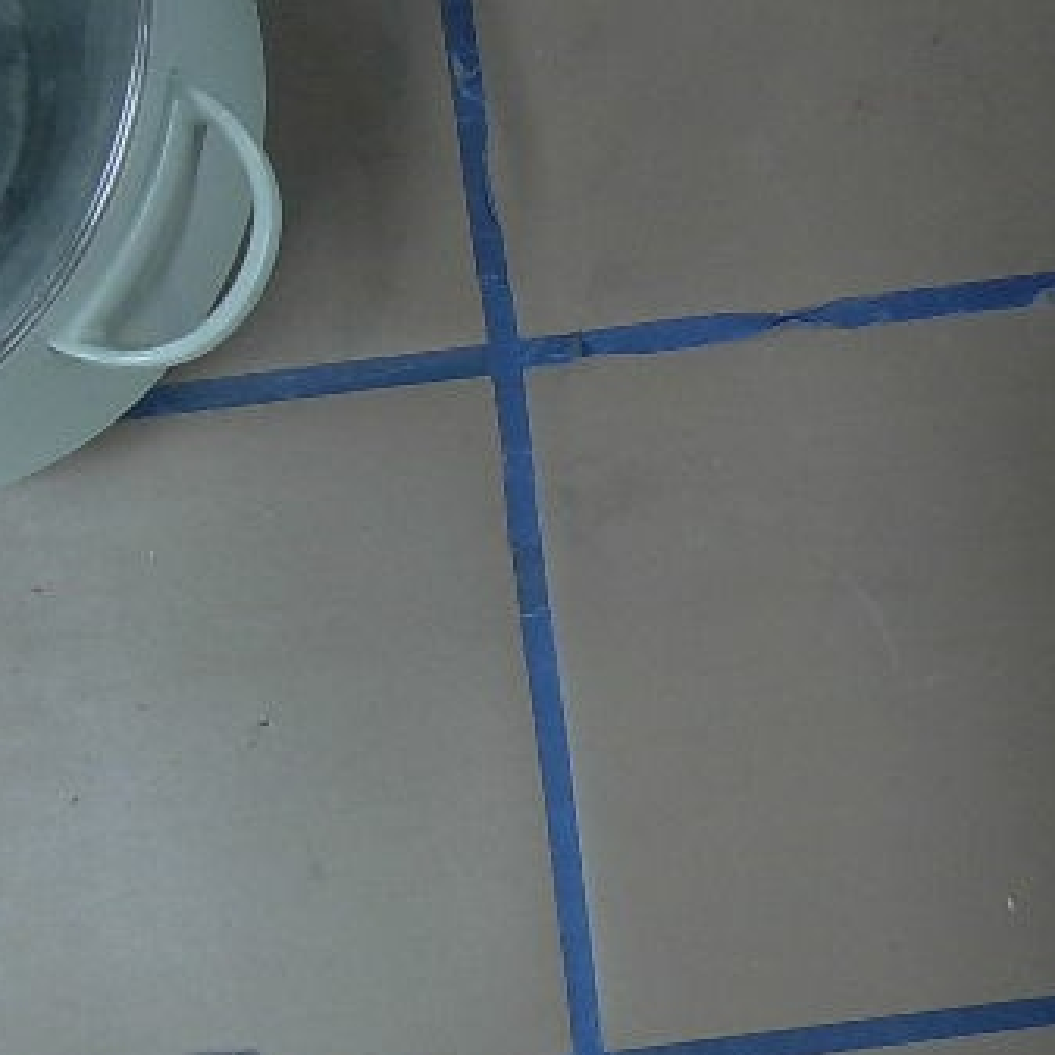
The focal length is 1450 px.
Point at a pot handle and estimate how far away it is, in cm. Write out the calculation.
Pixel: (195, 111)
Edges: (136, 223), (263, 285)
Size in pixels = √((263 − 136)² + (285 − 223)²) = 141 px
Real size ≈ 3.5 cm
Depth = focal length × real size / size in pixels = 1450 × 3.5 / 141 = 36.0 cm
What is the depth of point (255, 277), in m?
0.342
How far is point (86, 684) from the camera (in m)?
0.472
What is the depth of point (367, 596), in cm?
47.2
